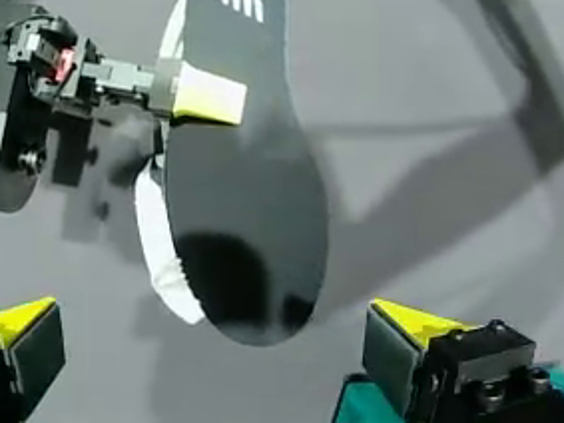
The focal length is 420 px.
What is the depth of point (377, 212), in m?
0.42
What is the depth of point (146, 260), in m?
0.39
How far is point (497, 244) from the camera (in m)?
0.44
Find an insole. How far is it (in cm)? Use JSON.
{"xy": [244, 192], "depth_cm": 22.7}
